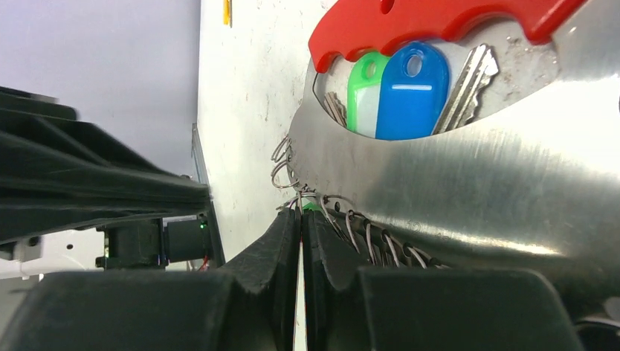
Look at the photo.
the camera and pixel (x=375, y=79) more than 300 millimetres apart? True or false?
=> false
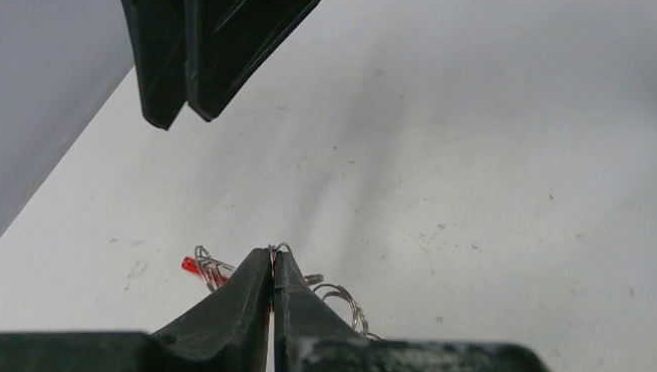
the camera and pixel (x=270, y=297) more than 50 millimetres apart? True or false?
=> true
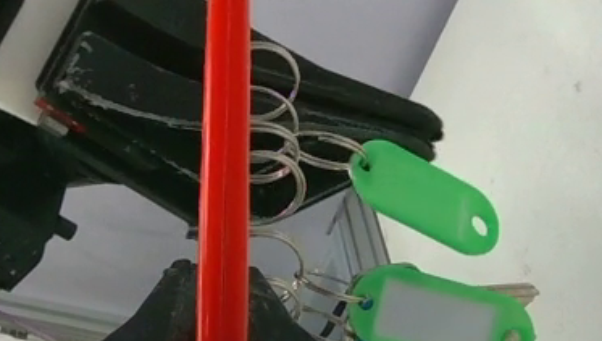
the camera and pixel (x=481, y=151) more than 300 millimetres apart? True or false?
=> true
